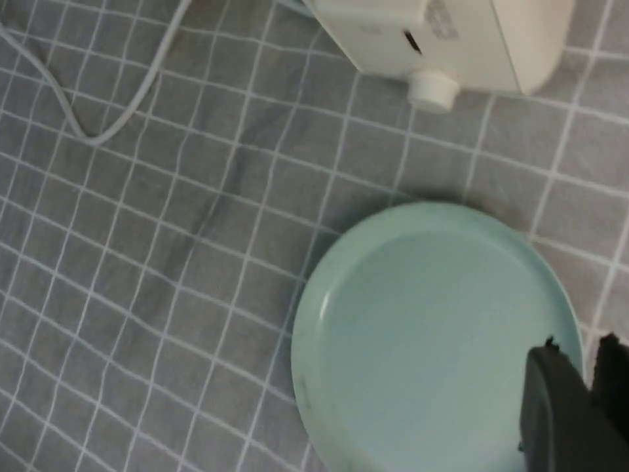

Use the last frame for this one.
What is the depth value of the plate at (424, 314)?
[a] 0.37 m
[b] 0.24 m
a
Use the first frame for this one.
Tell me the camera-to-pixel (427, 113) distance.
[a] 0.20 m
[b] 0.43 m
b
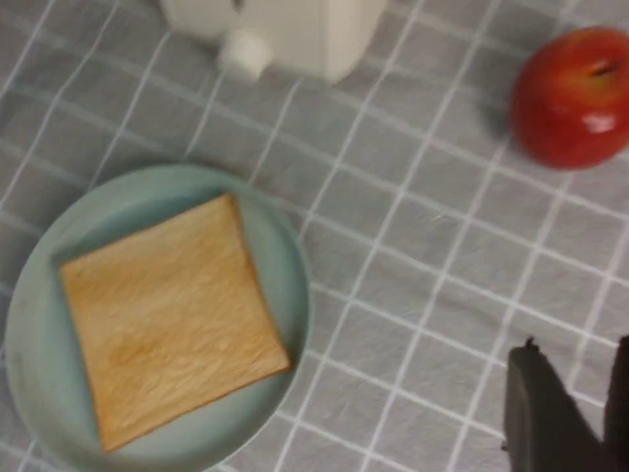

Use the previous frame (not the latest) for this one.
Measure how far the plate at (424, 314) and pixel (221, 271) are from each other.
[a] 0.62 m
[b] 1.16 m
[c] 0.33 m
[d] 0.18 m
d
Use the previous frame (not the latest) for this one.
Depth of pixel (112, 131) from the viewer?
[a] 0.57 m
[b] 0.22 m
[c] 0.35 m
a
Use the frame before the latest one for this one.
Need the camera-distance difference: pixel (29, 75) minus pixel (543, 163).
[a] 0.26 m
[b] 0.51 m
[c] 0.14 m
a
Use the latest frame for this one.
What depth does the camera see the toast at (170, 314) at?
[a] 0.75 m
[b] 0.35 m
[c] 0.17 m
b
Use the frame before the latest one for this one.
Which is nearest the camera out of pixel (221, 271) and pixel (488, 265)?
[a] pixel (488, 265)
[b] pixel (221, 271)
a
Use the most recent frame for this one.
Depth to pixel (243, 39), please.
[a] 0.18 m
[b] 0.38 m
b
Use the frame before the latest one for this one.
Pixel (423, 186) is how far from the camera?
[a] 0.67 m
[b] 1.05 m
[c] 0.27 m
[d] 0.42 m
d
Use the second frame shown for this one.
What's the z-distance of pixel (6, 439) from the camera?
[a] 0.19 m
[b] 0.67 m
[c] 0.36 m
c
